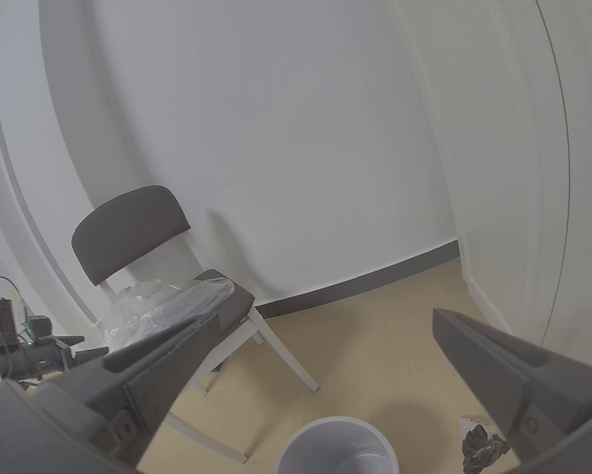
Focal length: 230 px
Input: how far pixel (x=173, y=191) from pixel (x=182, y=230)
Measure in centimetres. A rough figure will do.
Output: 24 cm
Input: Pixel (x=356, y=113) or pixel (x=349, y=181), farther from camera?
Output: pixel (x=349, y=181)
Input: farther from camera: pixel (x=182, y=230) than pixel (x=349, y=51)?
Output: yes
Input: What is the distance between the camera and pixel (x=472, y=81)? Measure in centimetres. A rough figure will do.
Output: 24 cm
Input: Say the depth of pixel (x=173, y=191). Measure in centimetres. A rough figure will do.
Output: 90 cm
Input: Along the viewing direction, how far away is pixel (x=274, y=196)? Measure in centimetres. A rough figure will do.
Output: 85 cm
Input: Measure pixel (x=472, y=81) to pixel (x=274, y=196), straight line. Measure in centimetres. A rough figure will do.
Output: 70 cm
